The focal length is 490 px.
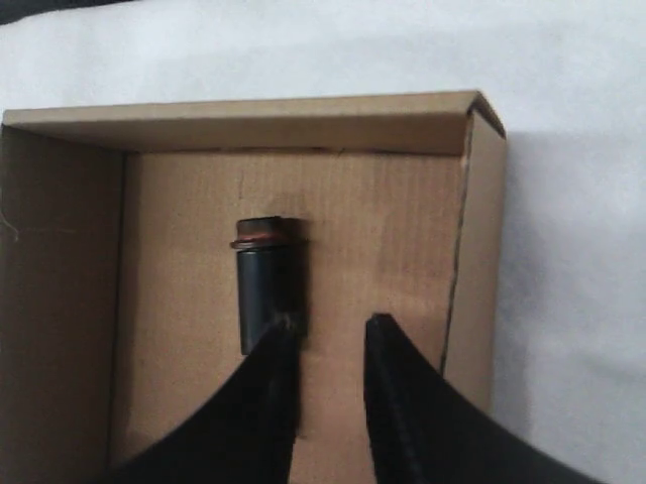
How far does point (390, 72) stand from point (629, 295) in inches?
3.50

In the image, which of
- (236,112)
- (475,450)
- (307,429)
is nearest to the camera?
(475,450)

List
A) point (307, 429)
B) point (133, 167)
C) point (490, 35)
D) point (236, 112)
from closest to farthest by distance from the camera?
point (236, 112)
point (490, 35)
point (307, 429)
point (133, 167)

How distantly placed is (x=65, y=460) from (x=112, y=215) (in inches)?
3.47

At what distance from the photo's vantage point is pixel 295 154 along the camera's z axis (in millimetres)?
161

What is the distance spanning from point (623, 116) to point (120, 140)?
14.8cm

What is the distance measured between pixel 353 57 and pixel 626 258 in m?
0.095

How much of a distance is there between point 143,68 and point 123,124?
6.1 centimetres

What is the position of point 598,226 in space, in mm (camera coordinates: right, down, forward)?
(69, 1, 128)

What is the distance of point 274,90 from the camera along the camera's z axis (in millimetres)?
165

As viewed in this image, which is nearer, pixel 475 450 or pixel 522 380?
pixel 475 450

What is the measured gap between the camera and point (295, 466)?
0.538 ft

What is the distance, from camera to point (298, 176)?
0.162m

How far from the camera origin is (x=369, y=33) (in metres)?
0.152

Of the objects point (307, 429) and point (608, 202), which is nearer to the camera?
point (608, 202)

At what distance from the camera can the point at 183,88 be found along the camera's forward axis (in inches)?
7.08

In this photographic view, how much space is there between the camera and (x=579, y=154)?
0.129 metres

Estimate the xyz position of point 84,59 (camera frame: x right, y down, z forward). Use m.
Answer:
(-0.097, -0.064, 0.200)

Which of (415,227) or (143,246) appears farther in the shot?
(143,246)

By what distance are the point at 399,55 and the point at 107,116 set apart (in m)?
0.084

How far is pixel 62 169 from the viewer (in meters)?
0.167

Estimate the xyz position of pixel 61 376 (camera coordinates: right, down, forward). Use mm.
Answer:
(-92, 54, 172)

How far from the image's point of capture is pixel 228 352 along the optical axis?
0.174 metres
